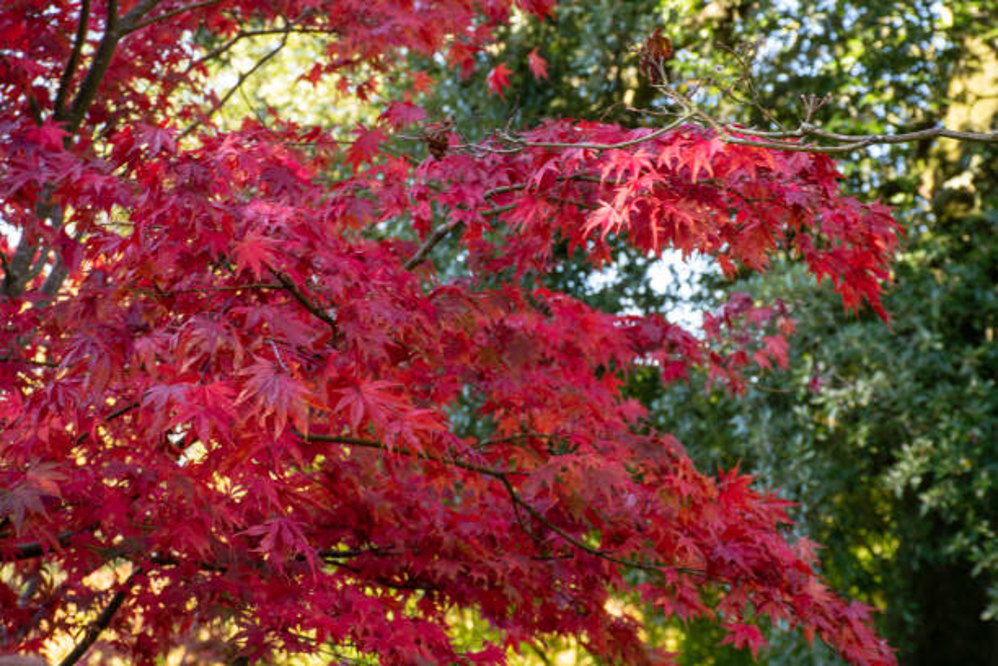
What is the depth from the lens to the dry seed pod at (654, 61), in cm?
221.5
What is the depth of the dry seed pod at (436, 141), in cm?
244.3
